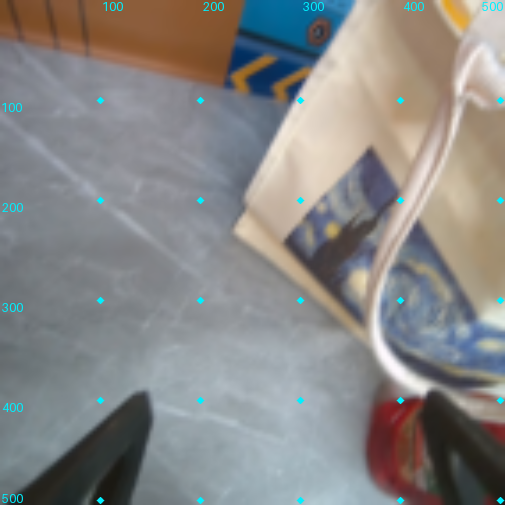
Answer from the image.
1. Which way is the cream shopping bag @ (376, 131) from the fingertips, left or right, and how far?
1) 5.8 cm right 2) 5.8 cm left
1) 5.8 cm right
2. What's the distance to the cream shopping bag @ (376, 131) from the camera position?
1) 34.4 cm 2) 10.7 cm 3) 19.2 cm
3) 19.2 cm
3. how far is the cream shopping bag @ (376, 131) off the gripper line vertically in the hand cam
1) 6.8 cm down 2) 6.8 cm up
2) 6.8 cm up
